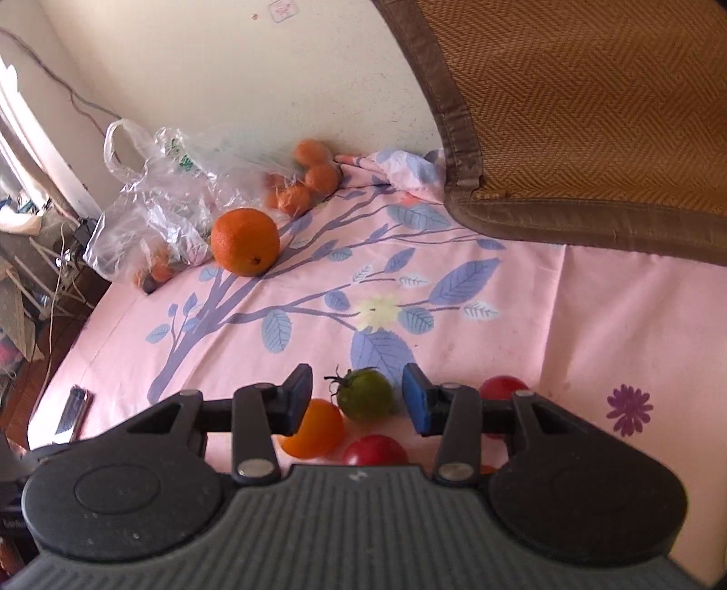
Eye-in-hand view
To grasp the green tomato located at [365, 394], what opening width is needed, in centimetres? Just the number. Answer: 2.9
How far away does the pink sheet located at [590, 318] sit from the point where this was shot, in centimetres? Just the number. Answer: 15.0
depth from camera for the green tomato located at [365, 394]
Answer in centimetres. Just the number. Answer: 15.8
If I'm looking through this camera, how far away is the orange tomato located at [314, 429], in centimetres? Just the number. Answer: 15.3
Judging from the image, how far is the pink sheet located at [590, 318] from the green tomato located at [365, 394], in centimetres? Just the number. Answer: 12.6
